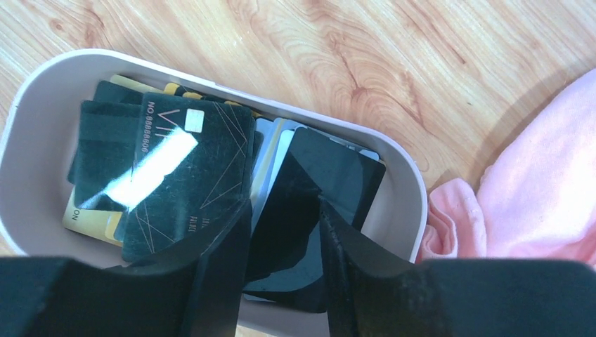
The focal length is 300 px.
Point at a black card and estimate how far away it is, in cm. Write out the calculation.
Position in the image: (325, 171)
Edges: (277, 300), (342, 146)
Apparent span = √((342 - 277)² + (300 - 146)²) = 167 px
Physical span ≈ 8.4 cm
Depth = focal length × physical span / apparent span = 300 × 8.4 / 167 = 15.1 cm
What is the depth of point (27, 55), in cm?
17.3
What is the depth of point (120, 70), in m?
0.148
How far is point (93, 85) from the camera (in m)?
0.152
